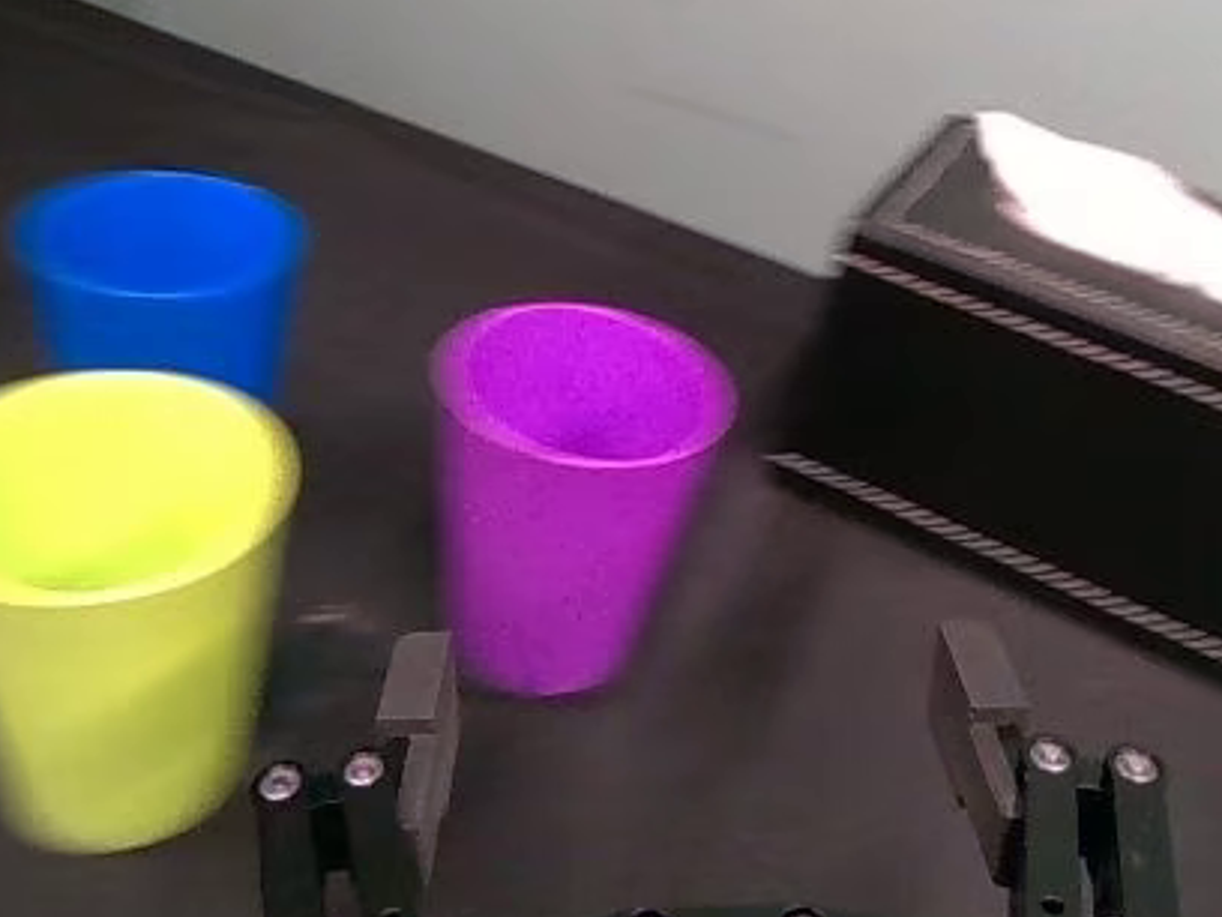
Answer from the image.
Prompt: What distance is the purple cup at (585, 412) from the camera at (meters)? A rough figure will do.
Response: Approximately 0.31 meters

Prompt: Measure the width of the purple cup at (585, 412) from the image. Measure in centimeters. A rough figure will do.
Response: Approximately 6 centimeters

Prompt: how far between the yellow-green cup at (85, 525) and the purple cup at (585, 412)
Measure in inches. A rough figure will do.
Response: Approximately 5 inches

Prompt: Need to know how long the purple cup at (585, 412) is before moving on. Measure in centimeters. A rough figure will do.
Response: Approximately 10 centimeters

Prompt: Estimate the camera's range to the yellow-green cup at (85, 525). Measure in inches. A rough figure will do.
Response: Approximately 10 inches

